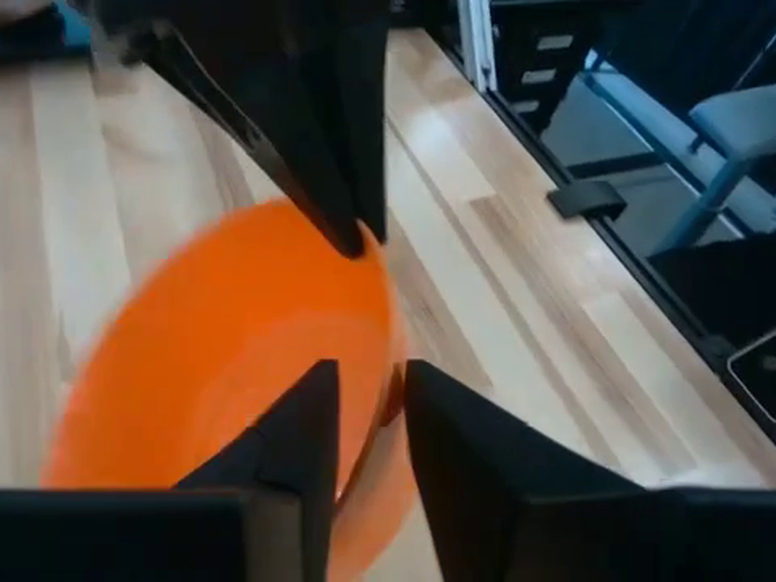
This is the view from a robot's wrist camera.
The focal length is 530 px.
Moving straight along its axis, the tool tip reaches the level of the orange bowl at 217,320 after 8.1 cm.
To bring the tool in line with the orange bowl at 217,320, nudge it left.
